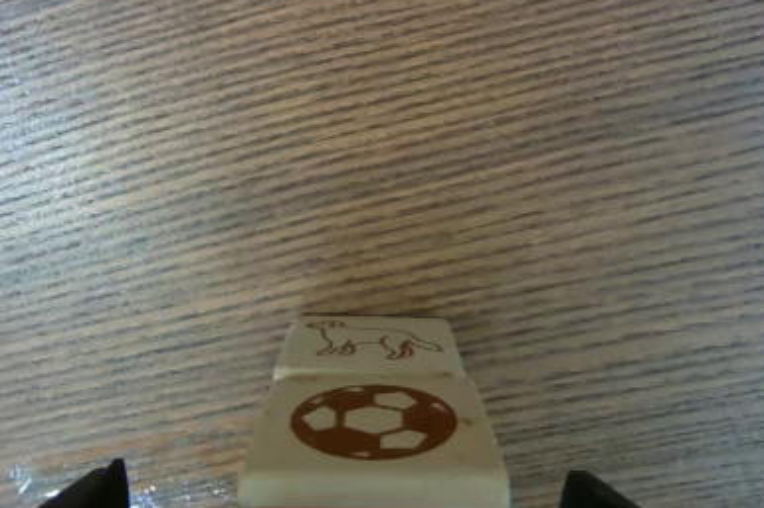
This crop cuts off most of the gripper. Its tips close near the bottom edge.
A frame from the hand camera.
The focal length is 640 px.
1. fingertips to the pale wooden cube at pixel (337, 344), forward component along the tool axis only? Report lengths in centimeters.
~2.5 centimeters.
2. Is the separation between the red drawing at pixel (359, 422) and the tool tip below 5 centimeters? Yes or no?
Yes.
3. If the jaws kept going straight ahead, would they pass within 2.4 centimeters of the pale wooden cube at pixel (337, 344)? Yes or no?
Yes.
